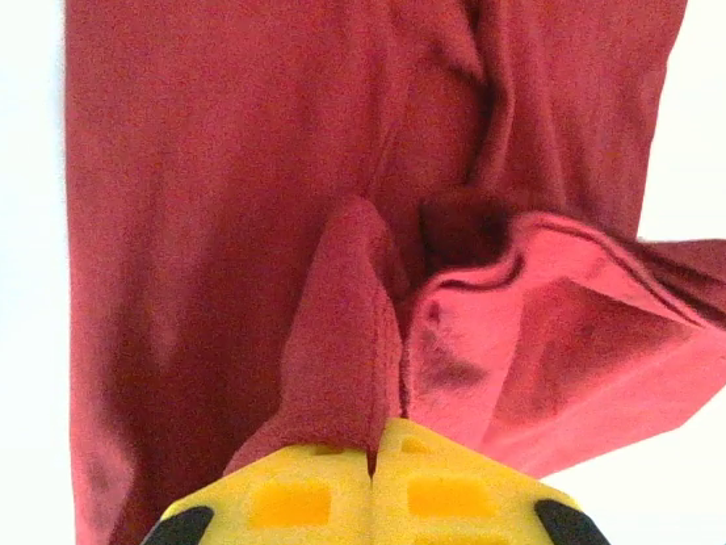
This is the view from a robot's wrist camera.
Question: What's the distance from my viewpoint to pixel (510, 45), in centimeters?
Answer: 18.3cm

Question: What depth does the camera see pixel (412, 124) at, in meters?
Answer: 0.179m

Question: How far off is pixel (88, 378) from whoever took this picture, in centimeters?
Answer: 15.1cm

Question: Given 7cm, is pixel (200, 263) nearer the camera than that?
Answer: no

